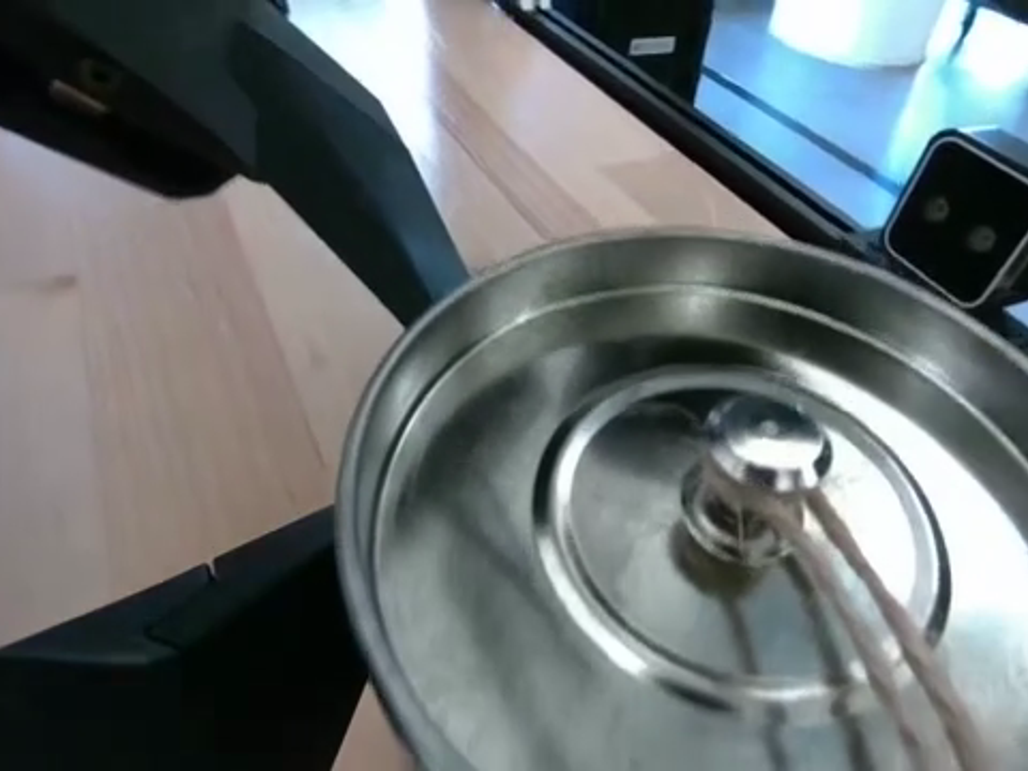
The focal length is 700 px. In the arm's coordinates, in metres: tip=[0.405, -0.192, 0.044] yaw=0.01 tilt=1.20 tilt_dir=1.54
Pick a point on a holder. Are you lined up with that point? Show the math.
Holder: at (763, 493)
Where the gripper would land if it went straight down: (661, 514)
Gap right in the picture ≈ 0.005 m
Gap up in the picture ≈ -0.020 m (as if seen from straight overhead; perspective puts the point's pixel above the landing spot)
Picture right, in the arm's axes = (cos(yaw), sin(yaw)) = (cos(0.01), sin(0.01)) = (1.000, 0.010)
Picture up, in the arm's axes = (-sin(yaw), cos(yaw)) = (-0.010, 1.000)
Move = gap right × picture right + gap up × picture up = 0.005 × (1.000, 0.010) + (-0.020) × (-0.010, 1.000) = (0.005, -0.020) m
Goal = tip + move = (0.405, -0.192) + (0.005, -0.020) = (0.410, -0.212) m
Distance to move = √(0.005² + (-0.020)²) = 0.021 m
Lined up (within 0.02 m)? 0.021 ≥ 0.02, so no
